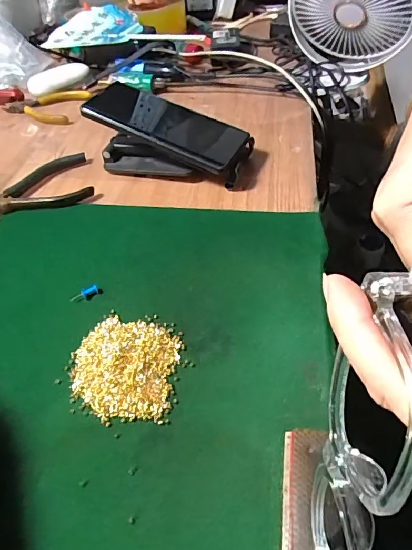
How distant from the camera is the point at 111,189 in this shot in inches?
16.62

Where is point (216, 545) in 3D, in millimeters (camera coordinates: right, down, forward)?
(5, 136, 219)

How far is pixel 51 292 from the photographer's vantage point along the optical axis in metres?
0.33

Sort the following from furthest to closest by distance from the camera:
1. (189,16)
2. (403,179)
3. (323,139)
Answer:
1. (189,16)
2. (323,139)
3. (403,179)

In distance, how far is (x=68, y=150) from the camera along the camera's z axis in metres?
0.49

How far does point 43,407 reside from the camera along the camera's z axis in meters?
0.27

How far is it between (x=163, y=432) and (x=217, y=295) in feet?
0.36

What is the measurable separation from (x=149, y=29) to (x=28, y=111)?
0.23m

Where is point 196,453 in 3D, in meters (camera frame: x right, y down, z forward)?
(-0.006, 0.103, 0.248)

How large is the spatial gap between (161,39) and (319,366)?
504 millimetres

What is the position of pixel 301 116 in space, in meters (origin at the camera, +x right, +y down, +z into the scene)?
(0.115, -0.193, 0.496)

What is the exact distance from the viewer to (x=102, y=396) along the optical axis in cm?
26.5

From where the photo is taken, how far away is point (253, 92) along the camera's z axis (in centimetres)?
53.8

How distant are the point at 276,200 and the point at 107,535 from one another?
0.29 meters

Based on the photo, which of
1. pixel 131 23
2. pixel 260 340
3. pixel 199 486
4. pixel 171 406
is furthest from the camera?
pixel 131 23

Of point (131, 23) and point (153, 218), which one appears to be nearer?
point (153, 218)

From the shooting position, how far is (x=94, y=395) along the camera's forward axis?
10.53 inches

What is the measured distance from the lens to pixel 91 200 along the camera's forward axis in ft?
1.34

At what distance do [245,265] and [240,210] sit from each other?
0.223 ft

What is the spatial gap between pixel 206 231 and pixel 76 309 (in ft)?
0.43

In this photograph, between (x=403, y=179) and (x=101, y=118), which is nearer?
(x=403, y=179)

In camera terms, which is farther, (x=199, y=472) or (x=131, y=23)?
(x=131, y=23)

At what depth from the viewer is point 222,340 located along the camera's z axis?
0.969 feet
